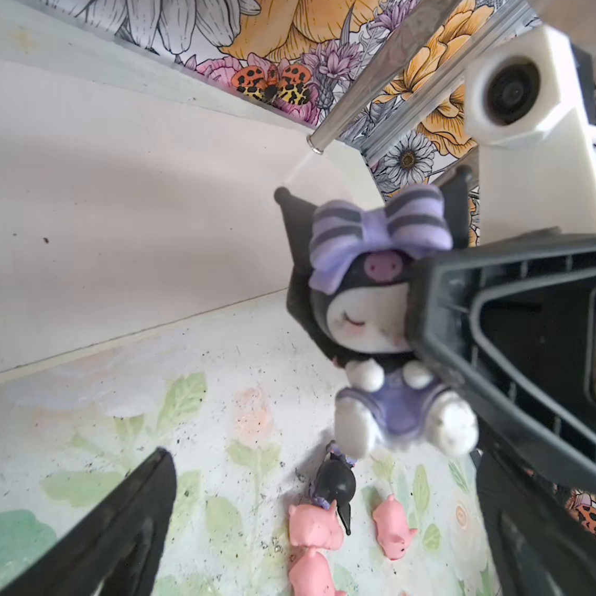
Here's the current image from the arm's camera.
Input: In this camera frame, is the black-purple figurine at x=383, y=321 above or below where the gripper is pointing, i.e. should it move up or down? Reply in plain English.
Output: As shown by the wrist cam, the gripper reaches the black-purple figurine at x=383, y=321 in aim by moving up.
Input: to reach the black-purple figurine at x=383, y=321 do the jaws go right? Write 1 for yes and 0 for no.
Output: 1
